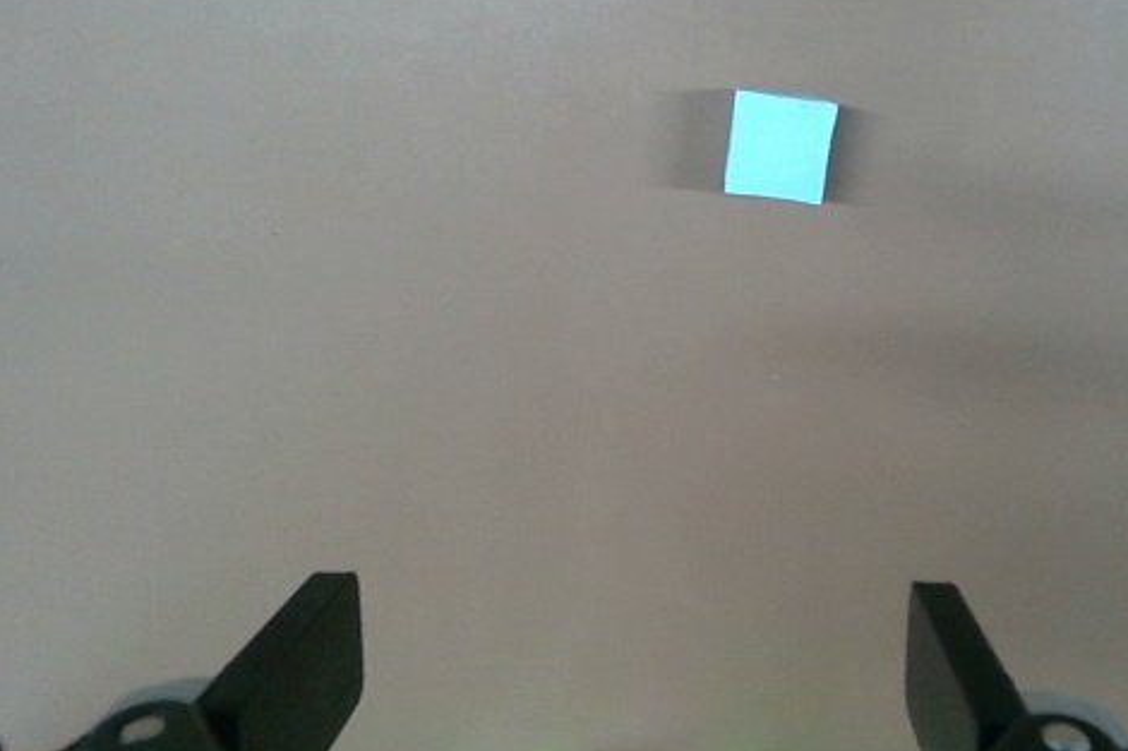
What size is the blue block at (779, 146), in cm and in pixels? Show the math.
Physical span ≈ 5.8 cm
Edges: (774, 196), (786, 96)
Span in the image = √((786 − 774)² + (196 − 96)²) = 101 px
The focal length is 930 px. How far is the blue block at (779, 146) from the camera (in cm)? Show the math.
Distance = focal length × physical span ÷ span in the image = 930 × 5.8 ÷ 101 = 53.4 cm
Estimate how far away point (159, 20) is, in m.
0.594
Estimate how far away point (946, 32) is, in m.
0.578
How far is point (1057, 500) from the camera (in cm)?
64.8
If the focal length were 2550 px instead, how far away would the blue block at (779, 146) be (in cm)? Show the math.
Distance = focal length × physical span ÷ span in the image = 2550 × 5.8 ÷ 101 = 146.4 cm
